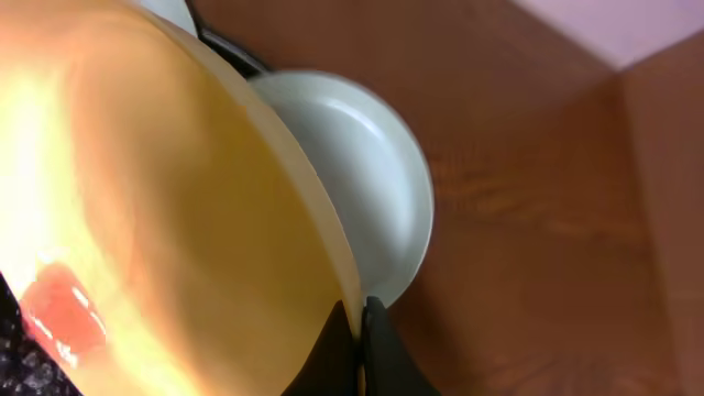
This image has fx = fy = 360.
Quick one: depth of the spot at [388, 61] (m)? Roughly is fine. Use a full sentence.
Relative to the camera, the spot at [388, 61] sits at a depth of 0.38 m.
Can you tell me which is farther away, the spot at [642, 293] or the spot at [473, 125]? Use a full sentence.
Of the spot at [642, 293] and the spot at [473, 125], the one sitting further away is the spot at [642, 293].
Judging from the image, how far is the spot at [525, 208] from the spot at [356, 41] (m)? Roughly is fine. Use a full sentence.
The distance from the spot at [525, 208] to the spot at [356, 41] is 0.27 m.
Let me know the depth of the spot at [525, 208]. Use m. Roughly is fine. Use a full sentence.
The spot at [525, 208] appears at a camera distance of 0.42 m.
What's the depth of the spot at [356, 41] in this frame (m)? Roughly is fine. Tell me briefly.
The depth of the spot at [356, 41] is 0.36 m.
